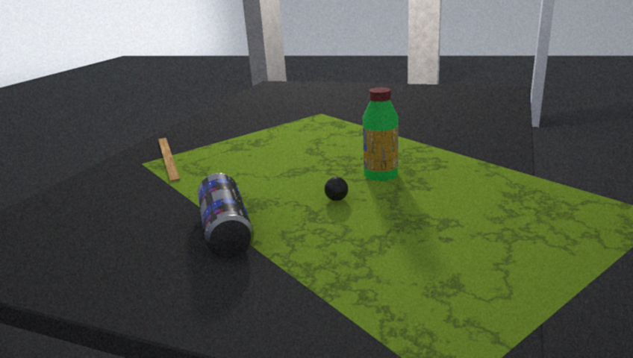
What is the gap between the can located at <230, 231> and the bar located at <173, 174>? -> 12.8 cm.
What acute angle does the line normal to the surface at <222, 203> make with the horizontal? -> 87 deg.
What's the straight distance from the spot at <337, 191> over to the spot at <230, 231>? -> 16.9 cm.
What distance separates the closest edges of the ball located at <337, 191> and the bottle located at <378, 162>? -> 6.3 cm.
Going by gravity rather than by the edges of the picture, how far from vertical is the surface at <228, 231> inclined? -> 0 deg.
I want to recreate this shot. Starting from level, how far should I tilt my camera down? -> 24 deg.
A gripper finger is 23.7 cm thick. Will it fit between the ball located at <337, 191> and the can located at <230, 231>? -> No.
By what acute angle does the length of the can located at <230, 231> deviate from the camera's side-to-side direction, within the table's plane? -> 73 deg.
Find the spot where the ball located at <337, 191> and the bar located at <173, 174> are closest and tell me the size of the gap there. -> 24.4 cm.
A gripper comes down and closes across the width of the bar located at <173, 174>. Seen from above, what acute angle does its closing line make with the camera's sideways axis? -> 20 deg.
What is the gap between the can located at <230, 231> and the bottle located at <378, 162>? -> 19.1 cm.
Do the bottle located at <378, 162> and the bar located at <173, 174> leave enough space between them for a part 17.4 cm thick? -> Yes.
